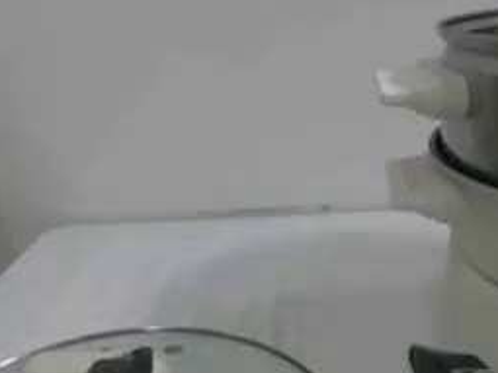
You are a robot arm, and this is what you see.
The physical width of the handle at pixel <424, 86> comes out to 4.8 cm.
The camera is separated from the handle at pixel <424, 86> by 33.9 cm.
